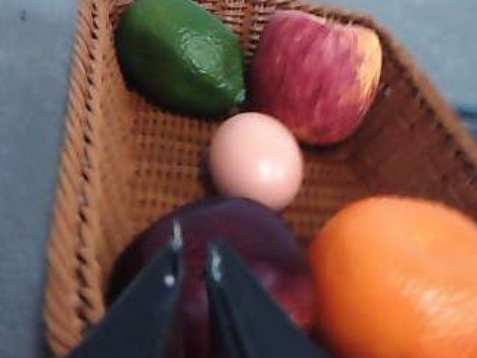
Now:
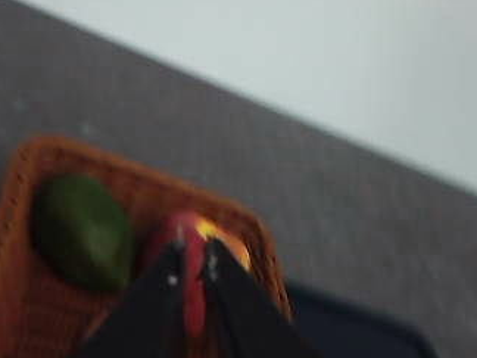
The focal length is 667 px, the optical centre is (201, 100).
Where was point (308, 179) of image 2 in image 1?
[402, 14]
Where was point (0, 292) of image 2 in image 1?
[104, 93]
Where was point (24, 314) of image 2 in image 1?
[135, 142]
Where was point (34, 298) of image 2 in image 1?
[142, 128]
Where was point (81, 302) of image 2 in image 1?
[195, 128]
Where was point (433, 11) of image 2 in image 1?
out of view
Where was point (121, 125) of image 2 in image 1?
out of view
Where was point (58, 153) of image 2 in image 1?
out of view
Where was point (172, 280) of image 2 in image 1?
on the gripper
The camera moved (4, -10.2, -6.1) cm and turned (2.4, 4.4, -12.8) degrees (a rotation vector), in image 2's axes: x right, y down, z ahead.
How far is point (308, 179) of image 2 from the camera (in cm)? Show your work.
Match in image 1: (402, 14)
Lens distortion: small
Without the rotation = (402, 14) rotated by (-2.4, -4.4, 12.8) degrees = (358, 83)
Disparity in y = 83 − 179 = -96 px
Pixels from centre = 83 − 100 = -17 px
Depth = (focal length × move down − pixels from centre × move ahead) ÷ disparity = (667 × (-10.2) − (-17) × (-6.1)) ÷ (-96) = (-6803.4 − 103.7) ÷ (-96) = -6907.1 ÷ (-96) = 71.9 cm
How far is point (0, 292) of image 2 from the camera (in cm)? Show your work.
Match in image 1: (104, 93)
Lens distortion: small
Without the rotation = (104, 93) rotated by (-2.4, -4.4, 12.8) degrees = (52, 93)
Disparity in y = 93 − 292 = -199 px
Pixels from centre = 93 − 100 = -7 px
Depth = (focal length × move down − pixels from centre × move ahead) ÷ disparity = (667 × (-10.2) − (-7) × (-6.1)) ÷ (-199) = (-6803.4 − 42.7) ÷ (-199) = -6846.1 ÷ (-199) = 34.4 cm
